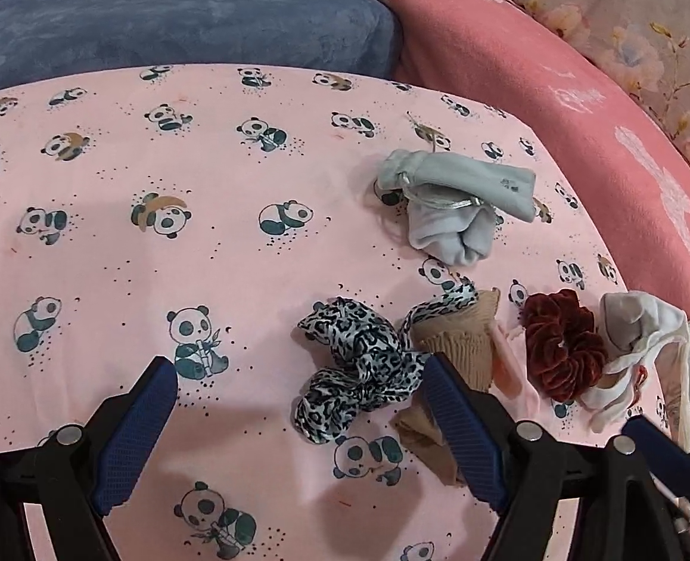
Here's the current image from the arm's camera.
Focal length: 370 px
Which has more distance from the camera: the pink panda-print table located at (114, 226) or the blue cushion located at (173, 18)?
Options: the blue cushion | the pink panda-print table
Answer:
the blue cushion
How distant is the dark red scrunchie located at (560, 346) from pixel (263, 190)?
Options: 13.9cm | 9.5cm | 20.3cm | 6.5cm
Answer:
20.3cm
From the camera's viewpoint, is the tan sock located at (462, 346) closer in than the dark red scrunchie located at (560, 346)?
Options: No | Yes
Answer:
Yes
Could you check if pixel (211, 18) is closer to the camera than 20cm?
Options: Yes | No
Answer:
No
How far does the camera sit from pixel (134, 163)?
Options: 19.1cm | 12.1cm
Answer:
19.1cm
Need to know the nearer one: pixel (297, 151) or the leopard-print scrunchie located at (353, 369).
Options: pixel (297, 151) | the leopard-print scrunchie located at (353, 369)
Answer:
the leopard-print scrunchie located at (353, 369)
